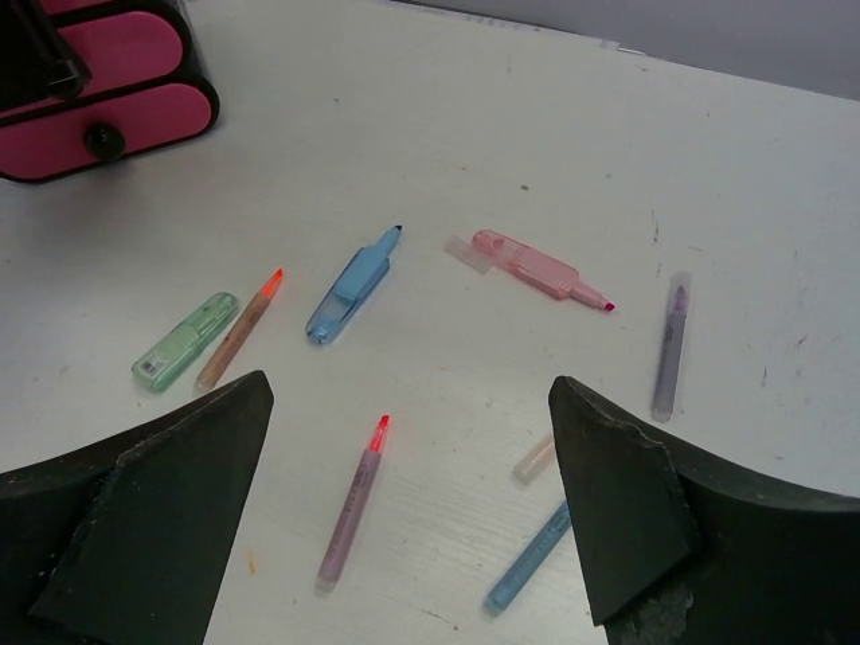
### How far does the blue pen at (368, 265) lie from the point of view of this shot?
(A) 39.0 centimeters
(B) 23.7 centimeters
(A)

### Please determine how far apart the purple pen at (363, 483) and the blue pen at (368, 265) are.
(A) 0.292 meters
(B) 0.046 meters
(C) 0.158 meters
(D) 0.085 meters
(C)

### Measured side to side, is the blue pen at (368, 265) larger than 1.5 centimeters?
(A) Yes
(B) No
(A)

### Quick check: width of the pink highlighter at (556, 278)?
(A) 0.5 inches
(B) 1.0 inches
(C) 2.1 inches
(B)

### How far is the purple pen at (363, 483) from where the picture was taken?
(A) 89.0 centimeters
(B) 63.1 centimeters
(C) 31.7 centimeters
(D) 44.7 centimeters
(C)

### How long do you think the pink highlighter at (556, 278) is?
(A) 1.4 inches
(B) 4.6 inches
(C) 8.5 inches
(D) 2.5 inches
(B)

